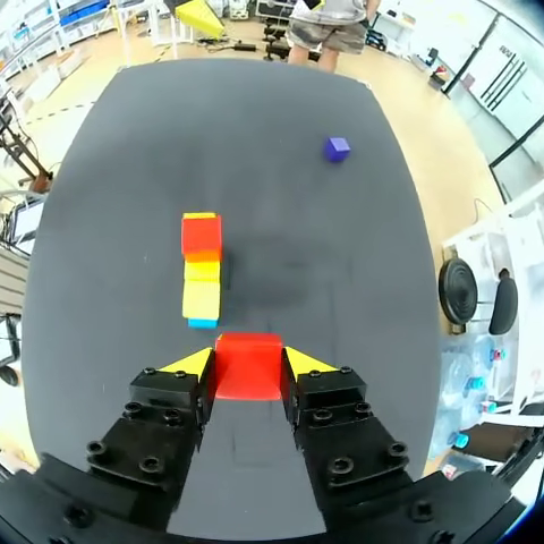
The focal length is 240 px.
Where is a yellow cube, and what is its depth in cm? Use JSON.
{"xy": [202, 295], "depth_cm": 19.4}
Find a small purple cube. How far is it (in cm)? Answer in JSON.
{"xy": [336, 146], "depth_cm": 34.0}
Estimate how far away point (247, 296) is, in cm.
28.9
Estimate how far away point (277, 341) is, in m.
0.104
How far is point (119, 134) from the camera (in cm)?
33.3
